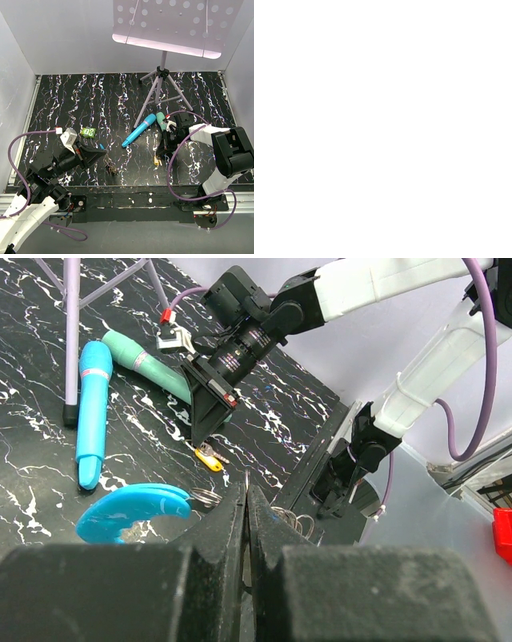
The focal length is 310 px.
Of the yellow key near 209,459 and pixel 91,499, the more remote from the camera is the yellow key near 209,459.
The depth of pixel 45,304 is 520 mm.
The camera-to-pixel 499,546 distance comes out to 698 mm.
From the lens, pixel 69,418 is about 400 mm away.
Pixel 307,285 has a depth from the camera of 377 mm.
